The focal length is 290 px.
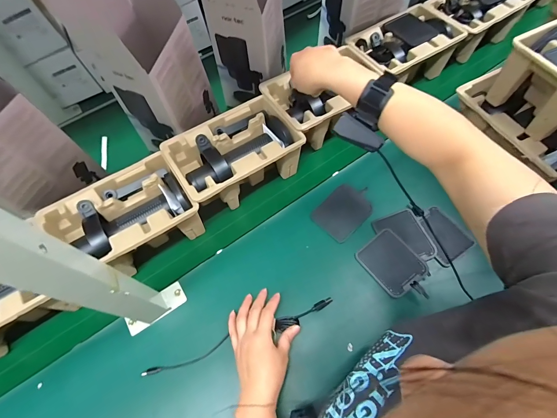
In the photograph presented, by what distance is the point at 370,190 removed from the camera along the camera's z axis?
22.51 inches

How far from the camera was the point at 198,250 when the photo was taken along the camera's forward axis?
0.564 metres

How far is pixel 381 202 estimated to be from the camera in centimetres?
56.4

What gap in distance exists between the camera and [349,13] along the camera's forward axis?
24.77 inches

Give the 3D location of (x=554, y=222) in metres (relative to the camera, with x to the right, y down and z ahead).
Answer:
(0.238, 0.012, 0.253)

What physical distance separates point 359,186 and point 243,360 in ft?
1.217

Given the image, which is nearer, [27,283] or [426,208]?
[27,283]

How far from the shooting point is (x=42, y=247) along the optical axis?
0.818ft

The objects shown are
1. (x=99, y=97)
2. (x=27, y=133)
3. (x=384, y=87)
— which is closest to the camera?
(x=384, y=87)

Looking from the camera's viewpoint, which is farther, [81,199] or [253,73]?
[253,73]

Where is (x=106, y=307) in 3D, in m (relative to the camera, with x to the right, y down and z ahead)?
(-0.208, 0.119, 0.355)

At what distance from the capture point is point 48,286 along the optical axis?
273 mm

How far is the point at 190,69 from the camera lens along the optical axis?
1.780 feet

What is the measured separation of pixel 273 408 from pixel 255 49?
58.2cm

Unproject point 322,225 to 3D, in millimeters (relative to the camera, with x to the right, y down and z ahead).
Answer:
(82, 30, 552)

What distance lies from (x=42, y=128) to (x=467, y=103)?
2.364 feet

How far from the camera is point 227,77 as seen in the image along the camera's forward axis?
2.094ft

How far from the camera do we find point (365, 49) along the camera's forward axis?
64.5 cm

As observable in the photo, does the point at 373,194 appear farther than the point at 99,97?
No

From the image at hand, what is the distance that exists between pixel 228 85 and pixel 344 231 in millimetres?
410

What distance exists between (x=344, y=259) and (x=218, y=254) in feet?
0.756

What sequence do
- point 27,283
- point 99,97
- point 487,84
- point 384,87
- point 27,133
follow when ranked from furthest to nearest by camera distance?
point 99,97 > point 487,84 > point 27,133 > point 384,87 > point 27,283
